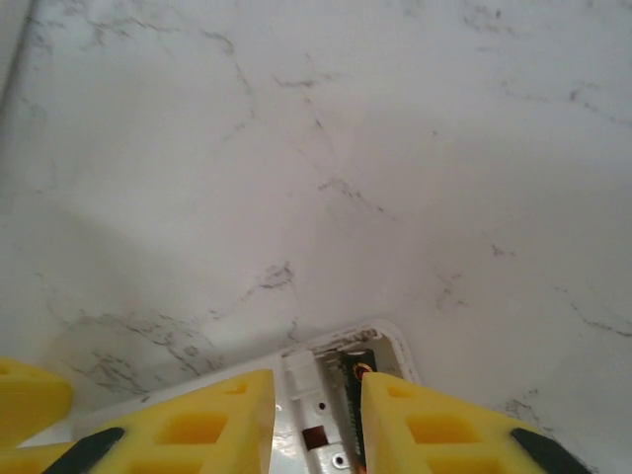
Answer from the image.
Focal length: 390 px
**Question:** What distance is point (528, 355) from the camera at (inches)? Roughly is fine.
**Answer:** I'd estimate 4 inches.

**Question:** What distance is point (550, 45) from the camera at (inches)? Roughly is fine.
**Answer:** I'd estimate 5 inches.

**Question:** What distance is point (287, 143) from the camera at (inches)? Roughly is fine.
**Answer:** I'd estimate 6 inches.

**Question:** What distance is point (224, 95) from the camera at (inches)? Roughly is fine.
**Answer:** I'd estimate 6 inches.

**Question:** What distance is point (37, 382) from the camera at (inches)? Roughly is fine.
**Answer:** I'd estimate 6 inches.

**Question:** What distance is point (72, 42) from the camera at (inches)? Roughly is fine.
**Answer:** I'd estimate 7 inches.

